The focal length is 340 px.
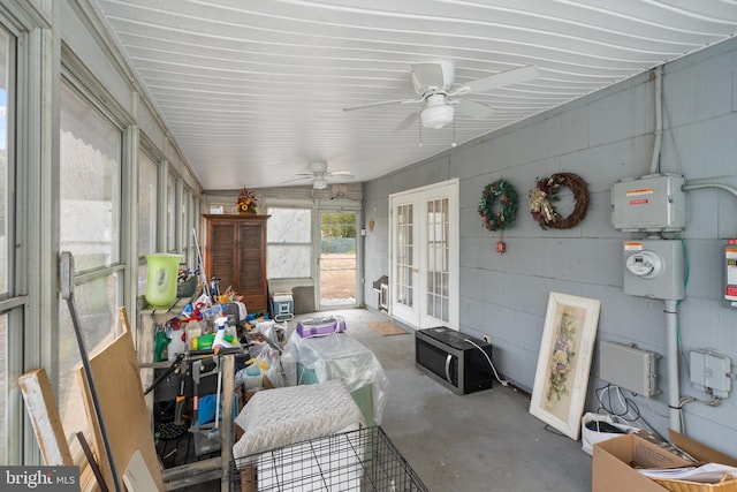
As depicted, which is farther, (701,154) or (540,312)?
(540,312)

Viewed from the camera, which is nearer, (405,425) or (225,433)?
(225,433)

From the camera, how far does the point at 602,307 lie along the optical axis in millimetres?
2631

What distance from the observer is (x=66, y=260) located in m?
1.09

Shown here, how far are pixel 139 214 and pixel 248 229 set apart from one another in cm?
349

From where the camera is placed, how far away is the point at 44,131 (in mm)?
1069

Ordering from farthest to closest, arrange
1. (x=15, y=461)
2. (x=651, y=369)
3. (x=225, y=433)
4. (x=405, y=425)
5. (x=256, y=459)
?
(x=405, y=425), (x=651, y=369), (x=225, y=433), (x=256, y=459), (x=15, y=461)

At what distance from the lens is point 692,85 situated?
2115 millimetres

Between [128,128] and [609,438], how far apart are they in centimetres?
356

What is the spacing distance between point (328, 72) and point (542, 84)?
1.56 m

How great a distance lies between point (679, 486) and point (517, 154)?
269cm

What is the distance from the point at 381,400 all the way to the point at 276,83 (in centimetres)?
228

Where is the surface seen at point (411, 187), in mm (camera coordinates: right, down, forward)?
(673, -915, 5363)

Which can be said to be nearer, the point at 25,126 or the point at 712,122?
the point at 25,126

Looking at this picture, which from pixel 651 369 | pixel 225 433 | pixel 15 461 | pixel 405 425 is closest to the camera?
pixel 15 461

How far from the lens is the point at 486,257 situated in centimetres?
379

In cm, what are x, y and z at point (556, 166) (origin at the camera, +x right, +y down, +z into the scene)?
(164, -69, 300)

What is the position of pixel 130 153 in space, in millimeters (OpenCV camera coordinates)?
(-1411, -546, 2043)

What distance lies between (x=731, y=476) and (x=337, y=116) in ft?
10.6

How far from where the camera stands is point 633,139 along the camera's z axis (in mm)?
2428

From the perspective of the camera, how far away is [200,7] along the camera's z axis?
60.1 inches

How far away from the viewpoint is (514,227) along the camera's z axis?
3.44 m

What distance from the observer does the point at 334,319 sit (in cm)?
285
